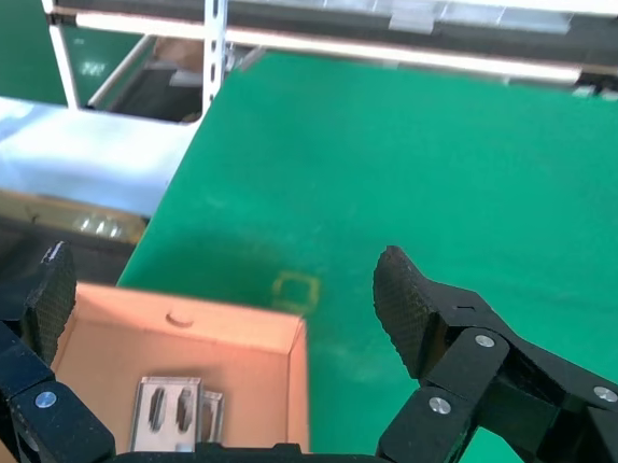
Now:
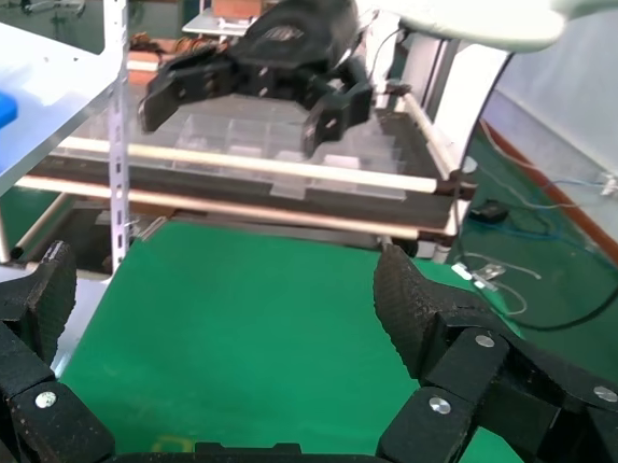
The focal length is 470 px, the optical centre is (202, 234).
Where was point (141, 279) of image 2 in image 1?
[241, 113]
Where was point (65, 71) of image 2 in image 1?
out of view
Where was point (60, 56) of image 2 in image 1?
out of view
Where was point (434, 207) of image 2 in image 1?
[614, 37]
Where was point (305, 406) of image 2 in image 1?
[459, 250]
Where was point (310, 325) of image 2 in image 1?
[457, 163]
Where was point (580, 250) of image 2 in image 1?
out of view
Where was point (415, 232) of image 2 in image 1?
[576, 72]
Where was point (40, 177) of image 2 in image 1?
[113, 13]
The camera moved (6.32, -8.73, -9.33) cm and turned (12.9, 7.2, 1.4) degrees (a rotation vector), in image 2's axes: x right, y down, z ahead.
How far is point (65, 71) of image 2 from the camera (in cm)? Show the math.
Match in image 1: out of view, so can't triangulate
Depth by eye ≈ 55.8 cm
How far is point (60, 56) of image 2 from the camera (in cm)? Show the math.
Match in image 1: out of view, so can't triangulate
Depth by eye ≈ 57.9 cm
